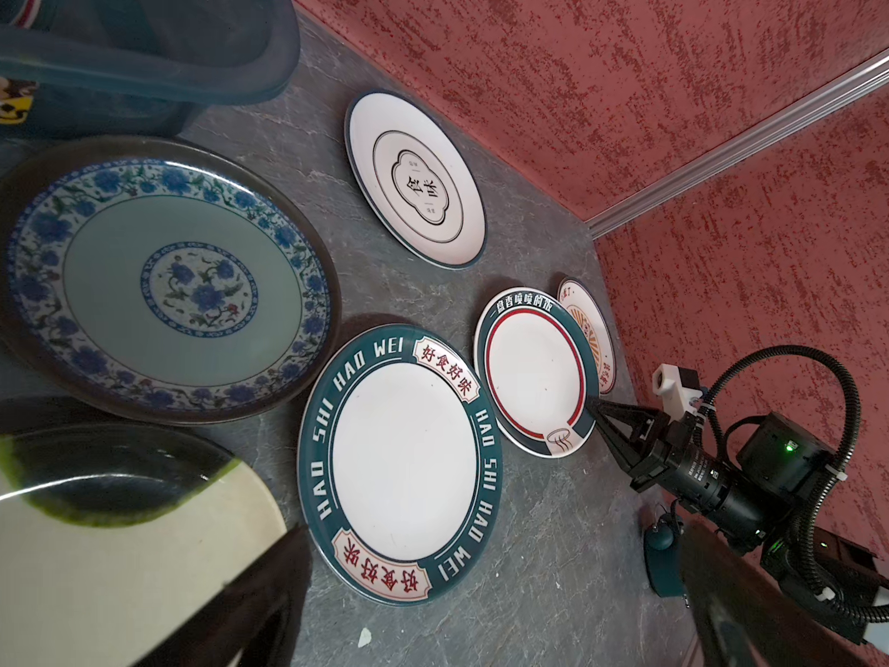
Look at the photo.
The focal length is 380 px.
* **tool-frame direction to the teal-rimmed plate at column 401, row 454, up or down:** Down
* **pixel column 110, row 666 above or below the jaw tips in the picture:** Below
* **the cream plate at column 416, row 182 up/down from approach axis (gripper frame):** Up 4.3 cm
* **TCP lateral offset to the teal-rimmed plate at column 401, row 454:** Left 6.8 cm
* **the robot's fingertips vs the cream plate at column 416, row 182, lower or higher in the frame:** Lower
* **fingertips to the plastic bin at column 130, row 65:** Left 13.8 cm, up 10.8 cm and forward 11.2 cm
